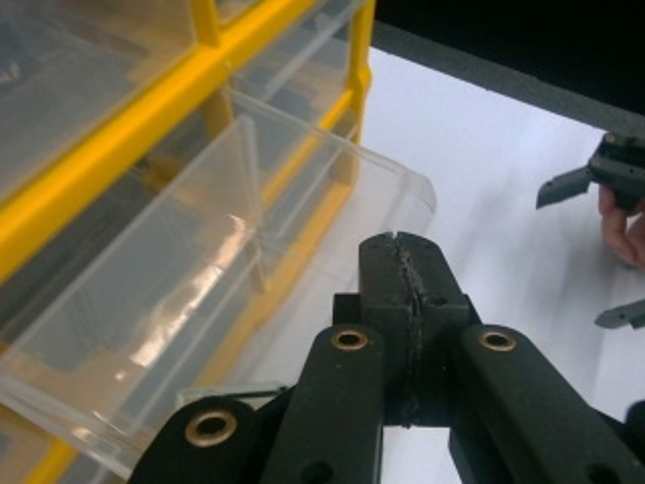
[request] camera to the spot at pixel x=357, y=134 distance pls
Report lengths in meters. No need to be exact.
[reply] around 0.32 meters
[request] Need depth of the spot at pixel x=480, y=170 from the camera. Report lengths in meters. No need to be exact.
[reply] around 0.42 meters
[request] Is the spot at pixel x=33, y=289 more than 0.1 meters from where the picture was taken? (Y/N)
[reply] Y
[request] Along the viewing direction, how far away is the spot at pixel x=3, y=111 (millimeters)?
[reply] around 108 millimeters
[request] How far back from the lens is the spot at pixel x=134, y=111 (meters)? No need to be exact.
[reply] around 0.14 meters
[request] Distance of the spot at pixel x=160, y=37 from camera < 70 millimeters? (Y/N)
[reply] N
